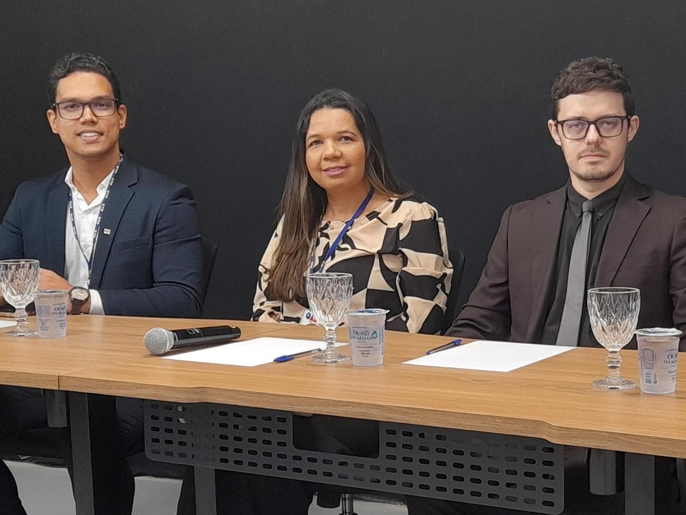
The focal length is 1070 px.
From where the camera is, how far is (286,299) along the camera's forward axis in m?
2.87

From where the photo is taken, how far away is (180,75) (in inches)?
165

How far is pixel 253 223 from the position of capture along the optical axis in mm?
4108

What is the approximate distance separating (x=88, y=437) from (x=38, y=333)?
441 millimetres

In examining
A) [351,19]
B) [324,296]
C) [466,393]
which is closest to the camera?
[466,393]

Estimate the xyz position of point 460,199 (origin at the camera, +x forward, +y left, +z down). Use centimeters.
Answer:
(370, -41, -20)

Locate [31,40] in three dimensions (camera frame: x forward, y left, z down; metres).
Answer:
(4.46, 1.30, -0.90)

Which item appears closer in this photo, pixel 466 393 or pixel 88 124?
pixel 466 393

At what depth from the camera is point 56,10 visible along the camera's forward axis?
439 centimetres

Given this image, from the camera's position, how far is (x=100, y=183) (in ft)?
11.0

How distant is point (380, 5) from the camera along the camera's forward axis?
3.75 meters

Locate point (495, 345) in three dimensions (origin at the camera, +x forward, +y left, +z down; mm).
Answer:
(2170, -309, 179)

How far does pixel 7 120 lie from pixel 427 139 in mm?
1922

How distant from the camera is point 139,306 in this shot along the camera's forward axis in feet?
9.88

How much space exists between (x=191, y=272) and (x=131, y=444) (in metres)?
0.65

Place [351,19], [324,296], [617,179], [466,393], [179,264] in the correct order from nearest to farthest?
[466,393]
[324,296]
[617,179]
[179,264]
[351,19]

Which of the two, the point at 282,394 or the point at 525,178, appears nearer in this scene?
the point at 282,394

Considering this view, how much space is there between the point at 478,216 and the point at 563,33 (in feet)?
2.21

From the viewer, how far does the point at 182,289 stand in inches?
124

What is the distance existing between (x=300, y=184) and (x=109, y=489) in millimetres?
1061

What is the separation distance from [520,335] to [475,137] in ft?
3.51

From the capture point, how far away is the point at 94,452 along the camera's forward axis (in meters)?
2.15

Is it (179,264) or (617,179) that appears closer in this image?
(617,179)
